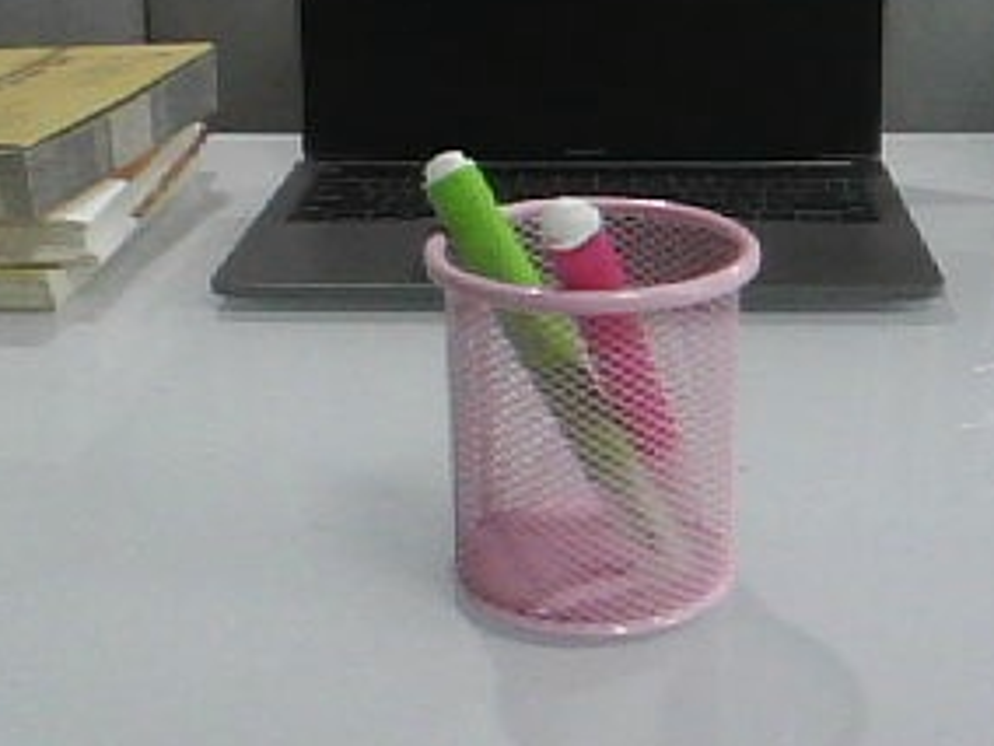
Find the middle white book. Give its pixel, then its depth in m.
(82, 225), 0.714 m
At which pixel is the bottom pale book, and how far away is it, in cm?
(40, 288), 70.6 cm
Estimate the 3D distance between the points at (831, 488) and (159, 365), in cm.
27.0
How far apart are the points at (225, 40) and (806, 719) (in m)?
0.94
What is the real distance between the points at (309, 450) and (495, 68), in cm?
36.1
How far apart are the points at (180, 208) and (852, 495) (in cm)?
43.5
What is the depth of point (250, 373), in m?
0.66
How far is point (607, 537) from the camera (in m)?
0.45
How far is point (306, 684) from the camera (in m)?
0.45
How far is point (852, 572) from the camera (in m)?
0.50
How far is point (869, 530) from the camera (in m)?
0.53
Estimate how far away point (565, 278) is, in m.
0.42
